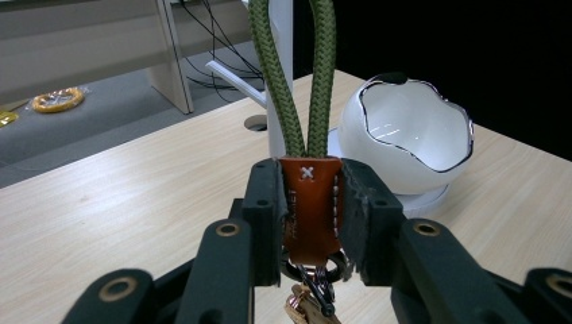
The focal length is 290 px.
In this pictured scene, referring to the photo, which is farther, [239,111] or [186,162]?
[239,111]

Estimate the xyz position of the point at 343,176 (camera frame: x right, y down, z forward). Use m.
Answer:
(0.017, 0.004, 0.086)

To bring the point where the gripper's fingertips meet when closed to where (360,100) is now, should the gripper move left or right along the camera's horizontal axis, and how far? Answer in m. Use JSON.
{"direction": "right", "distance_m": 0.062}

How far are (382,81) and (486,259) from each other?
19.8cm

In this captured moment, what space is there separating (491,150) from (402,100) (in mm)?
174

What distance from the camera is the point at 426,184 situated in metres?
0.27

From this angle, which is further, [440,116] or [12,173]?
[12,173]

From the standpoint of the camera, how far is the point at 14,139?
4.819ft

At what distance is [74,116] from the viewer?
1634 mm

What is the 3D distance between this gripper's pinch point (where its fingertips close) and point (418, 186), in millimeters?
197

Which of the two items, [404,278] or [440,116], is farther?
[440,116]

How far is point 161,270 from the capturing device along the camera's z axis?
0.865 feet

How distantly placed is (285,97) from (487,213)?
0.33 m

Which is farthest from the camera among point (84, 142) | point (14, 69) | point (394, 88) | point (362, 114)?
point (84, 142)

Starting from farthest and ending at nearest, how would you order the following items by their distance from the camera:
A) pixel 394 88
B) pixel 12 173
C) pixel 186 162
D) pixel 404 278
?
pixel 12 173, pixel 186 162, pixel 394 88, pixel 404 278

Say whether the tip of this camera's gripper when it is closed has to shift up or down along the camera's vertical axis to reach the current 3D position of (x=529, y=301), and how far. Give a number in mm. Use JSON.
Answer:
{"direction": "down", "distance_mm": 20}

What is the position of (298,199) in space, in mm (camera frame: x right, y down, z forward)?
(4, 11, 89)

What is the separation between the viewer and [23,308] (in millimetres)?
238

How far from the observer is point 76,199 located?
1.084 ft

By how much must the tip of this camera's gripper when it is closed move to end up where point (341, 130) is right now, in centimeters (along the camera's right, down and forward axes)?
(4.7, -4.0, 18.7)

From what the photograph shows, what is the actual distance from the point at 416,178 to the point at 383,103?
0.11m

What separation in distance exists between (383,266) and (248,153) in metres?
0.34

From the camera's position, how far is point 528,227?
0.30m

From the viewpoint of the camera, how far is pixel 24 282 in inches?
10.00

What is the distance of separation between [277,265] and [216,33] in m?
1.68

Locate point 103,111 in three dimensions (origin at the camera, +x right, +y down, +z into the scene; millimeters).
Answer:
(-1057, -294, 1679)

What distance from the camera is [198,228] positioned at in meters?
0.30
